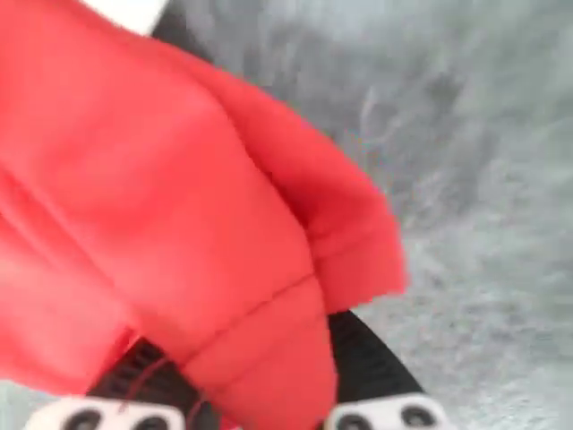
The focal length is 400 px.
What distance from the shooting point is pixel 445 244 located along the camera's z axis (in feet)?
0.433

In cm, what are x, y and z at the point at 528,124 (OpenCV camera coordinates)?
(6.2, -2.4, 10.7)

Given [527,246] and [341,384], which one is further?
[527,246]

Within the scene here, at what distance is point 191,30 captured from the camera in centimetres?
9.8

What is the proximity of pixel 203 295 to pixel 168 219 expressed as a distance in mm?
18

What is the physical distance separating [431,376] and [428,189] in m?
0.093

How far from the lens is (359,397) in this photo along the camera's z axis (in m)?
0.081

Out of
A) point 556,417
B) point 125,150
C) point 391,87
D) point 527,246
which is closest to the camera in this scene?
point 125,150

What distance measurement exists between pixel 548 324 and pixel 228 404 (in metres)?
0.126

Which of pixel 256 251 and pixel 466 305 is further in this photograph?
pixel 466 305

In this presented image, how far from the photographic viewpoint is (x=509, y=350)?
0.523 feet

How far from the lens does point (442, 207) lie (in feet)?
0.406

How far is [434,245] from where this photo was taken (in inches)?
5.20

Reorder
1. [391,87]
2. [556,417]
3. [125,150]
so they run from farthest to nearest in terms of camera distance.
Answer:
[556,417]
[391,87]
[125,150]

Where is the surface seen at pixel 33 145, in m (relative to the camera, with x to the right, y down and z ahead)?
(-0.050, -0.013, 0.078)

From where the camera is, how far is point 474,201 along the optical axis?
12.2cm

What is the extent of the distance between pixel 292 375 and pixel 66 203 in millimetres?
57

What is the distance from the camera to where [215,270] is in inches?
3.36

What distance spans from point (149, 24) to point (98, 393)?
0.083m

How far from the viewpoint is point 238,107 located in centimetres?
9.4

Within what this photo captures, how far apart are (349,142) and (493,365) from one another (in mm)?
117

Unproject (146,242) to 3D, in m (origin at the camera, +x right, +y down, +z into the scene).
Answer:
(-0.030, 0.006, 0.083)

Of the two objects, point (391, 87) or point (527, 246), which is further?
point (527, 246)
